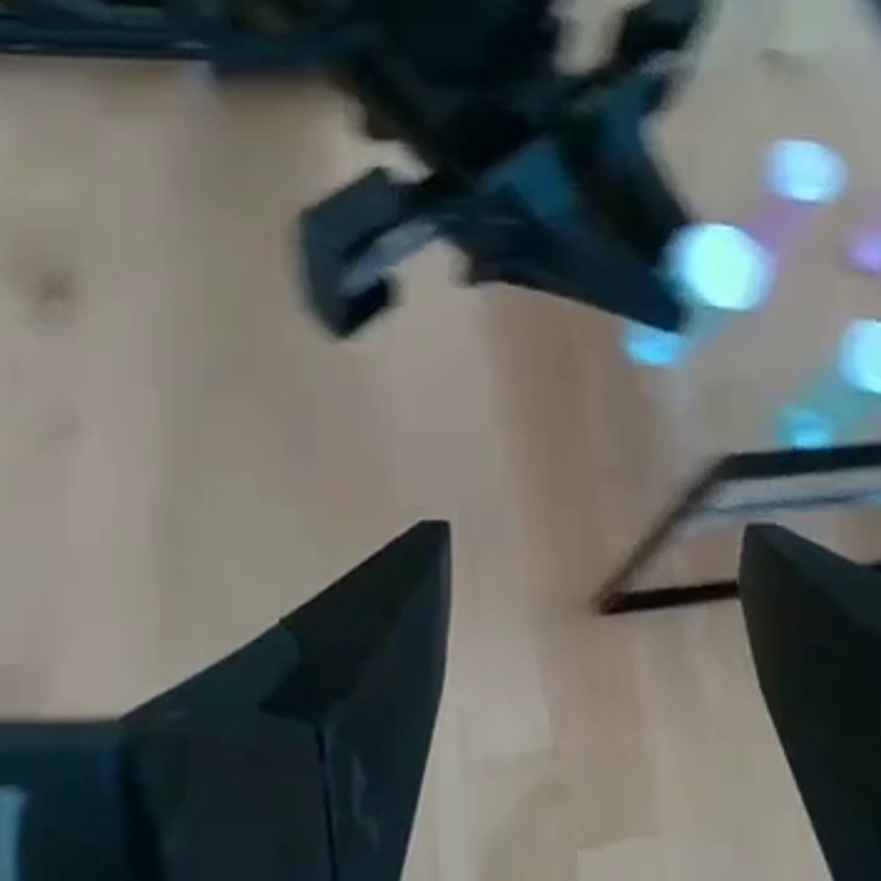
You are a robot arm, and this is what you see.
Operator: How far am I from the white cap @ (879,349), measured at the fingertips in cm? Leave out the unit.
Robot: 21.4
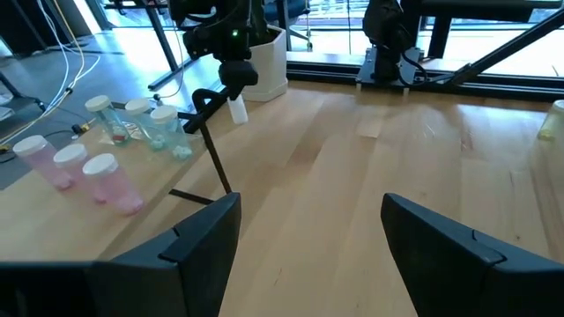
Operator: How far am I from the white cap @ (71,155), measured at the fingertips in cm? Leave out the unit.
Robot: 25.9
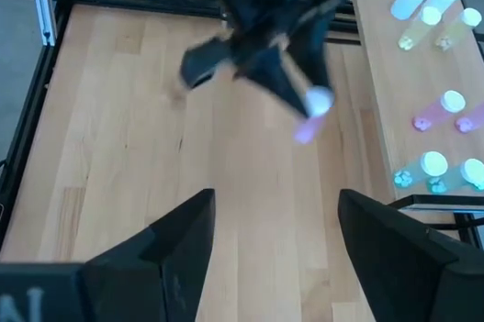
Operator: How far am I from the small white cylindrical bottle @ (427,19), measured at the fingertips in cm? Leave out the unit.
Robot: 42.8
